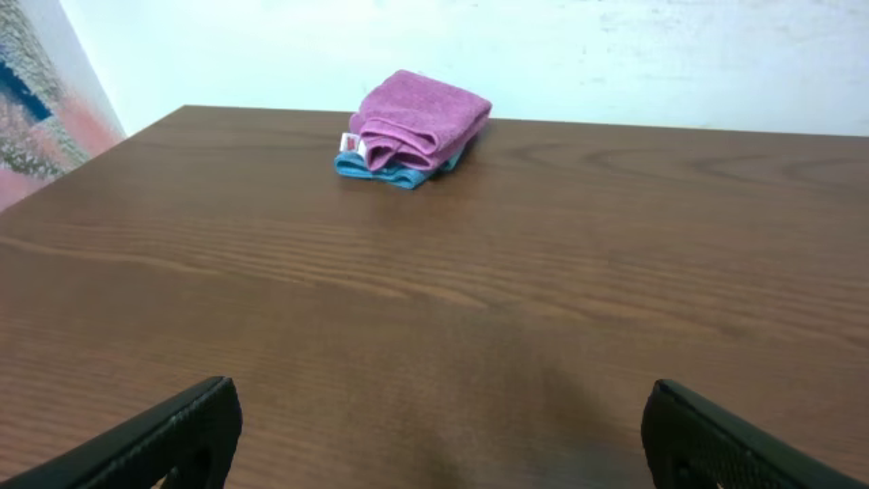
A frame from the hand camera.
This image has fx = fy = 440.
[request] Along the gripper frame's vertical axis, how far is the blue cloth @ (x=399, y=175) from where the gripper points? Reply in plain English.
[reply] In the gripper frame, the vertical correction needed to align with the blue cloth @ (x=399, y=175) is 6.6 centimetres down.
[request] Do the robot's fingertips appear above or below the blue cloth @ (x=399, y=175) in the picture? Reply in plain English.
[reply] In the picture, the robot's fingertips are below the blue cloth @ (x=399, y=175).
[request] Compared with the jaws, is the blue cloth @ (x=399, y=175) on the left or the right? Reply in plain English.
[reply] With respect to the fingers, the blue cloth @ (x=399, y=175) is located on the left.
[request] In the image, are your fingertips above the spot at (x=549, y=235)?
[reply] No.
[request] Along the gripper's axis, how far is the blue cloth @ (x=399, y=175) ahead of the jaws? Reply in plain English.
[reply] For the fingertips to be even with the blue cloth @ (x=399, y=175), the arm must advance 37.6 centimetres.
